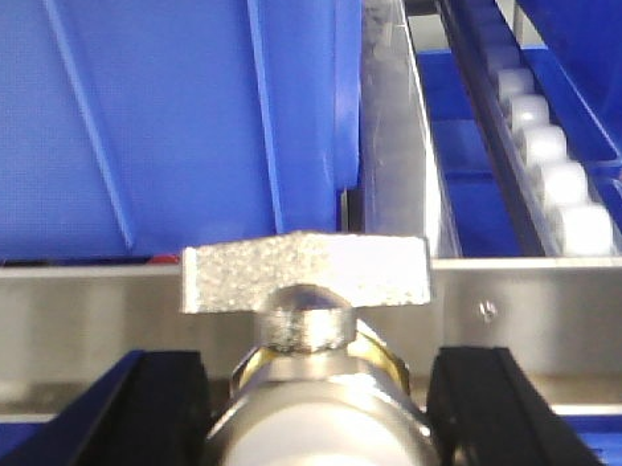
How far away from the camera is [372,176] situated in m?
0.308

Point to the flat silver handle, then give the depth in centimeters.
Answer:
(303,276), 12.4 centimeters

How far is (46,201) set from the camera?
277 mm

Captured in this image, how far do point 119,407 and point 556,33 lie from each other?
39.1 centimetres

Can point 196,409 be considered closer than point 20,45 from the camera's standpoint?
Yes

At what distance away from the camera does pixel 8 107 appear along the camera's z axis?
0.247 metres

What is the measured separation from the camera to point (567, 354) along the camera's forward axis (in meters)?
0.273

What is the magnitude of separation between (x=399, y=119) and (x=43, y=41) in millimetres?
171

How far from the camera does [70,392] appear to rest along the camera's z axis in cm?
29.3

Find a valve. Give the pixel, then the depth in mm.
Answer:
(316, 450), 91 mm

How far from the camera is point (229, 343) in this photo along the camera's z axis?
0.276 metres

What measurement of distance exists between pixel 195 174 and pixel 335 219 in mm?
66

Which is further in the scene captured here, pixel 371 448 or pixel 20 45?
pixel 20 45

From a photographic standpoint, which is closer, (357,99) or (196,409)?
(196,409)

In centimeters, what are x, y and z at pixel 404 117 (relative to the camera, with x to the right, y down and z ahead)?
(4.7, -5.9, 32.7)

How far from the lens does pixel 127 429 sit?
0.292ft

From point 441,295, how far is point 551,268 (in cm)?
4.4

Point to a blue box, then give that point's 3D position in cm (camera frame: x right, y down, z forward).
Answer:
(97, 88), at (-8.0, -5.4, 24.2)

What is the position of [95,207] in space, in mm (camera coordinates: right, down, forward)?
(-92, -11, 278)

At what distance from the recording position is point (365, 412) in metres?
0.100

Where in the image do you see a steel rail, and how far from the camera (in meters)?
[586, 327], 0.268 meters
